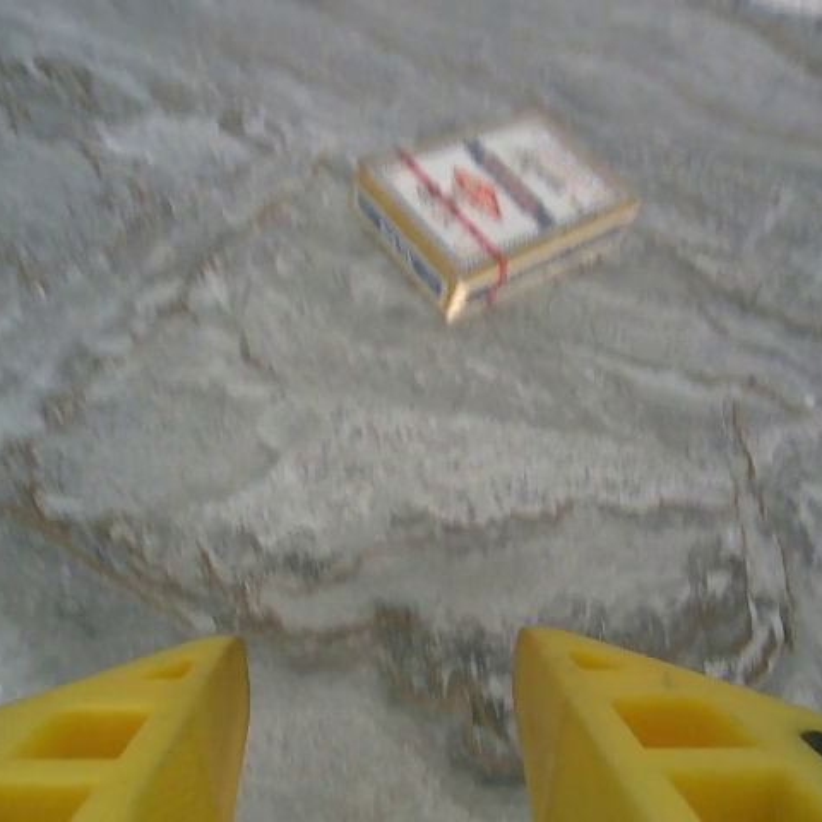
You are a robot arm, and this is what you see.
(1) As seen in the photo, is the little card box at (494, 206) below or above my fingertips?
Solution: The little card box at (494, 206) appears above the fingertips in the photo.
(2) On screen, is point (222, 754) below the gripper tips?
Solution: Yes.
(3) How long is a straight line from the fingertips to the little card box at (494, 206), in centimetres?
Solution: Estimated at 17.4 centimetres.
